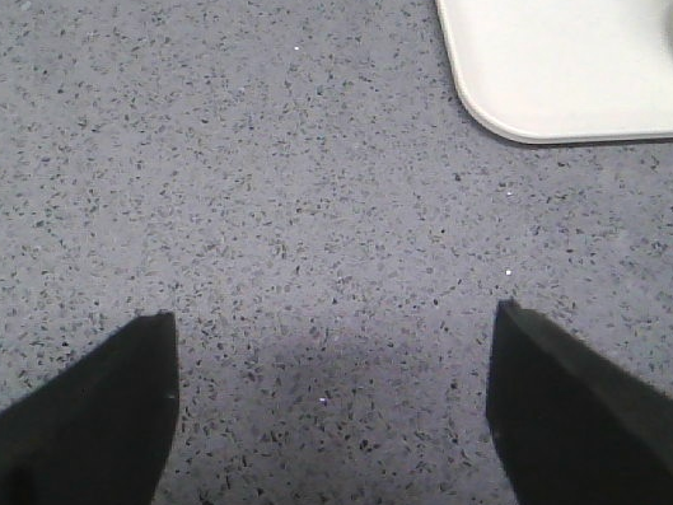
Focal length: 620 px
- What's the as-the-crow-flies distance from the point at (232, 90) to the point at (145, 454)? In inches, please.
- Around 8.2 inches.
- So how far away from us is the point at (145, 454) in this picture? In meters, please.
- Around 0.100 meters.
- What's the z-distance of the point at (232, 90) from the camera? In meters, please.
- Around 0.280 meters.
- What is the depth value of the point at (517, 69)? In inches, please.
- Around 11.9 inches.
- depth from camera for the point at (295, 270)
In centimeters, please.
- Around 25.0 centimeters.
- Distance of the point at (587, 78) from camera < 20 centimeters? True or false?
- False.
